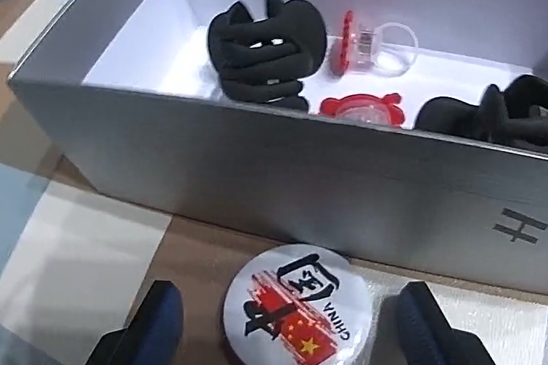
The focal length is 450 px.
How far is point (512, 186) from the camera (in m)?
0.08
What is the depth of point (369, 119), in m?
0.14
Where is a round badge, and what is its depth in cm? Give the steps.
Pixel: (297, 310)
Edges: (240, 361), (351, 268)
Apparent span = sqrt((351 - 240)^2 + (361 - 268)^2) = 145 px
Actual span ≈ 4.2 cm
Distance from the camera = focal length * actual span / apparent span = 450 * 4.2 / 145 = 13.0 cm
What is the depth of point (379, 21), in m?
0.17
